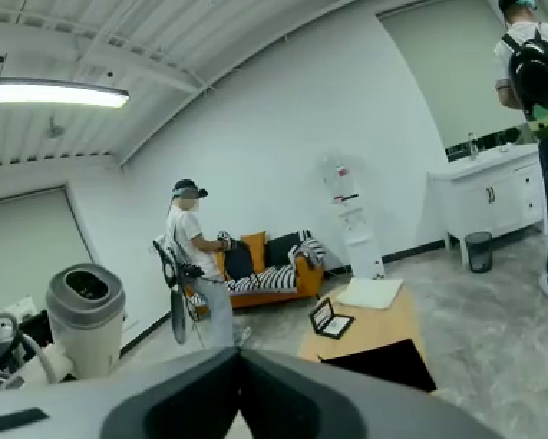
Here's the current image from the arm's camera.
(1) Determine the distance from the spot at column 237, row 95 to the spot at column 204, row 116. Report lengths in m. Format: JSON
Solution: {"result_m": 0.50}
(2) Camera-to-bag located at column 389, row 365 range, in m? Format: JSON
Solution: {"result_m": 0.59}
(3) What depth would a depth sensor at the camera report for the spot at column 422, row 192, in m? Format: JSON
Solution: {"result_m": 2.00}
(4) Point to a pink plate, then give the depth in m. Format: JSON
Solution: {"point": null, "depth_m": null}
